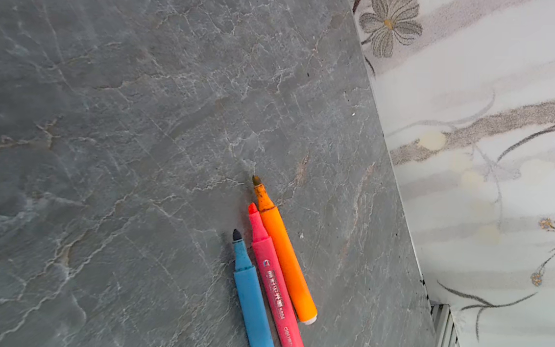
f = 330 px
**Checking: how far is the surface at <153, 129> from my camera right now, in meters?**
Roughly 0.211 m from the viewpoint.

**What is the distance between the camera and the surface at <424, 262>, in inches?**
Depth: 24.2 in.

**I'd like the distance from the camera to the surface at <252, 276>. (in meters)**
It's 0.225 m away.

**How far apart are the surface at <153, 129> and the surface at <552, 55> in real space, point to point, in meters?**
That's roughly 0.535 m.

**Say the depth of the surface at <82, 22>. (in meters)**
0.194 m.

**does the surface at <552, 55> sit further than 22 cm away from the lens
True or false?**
True.

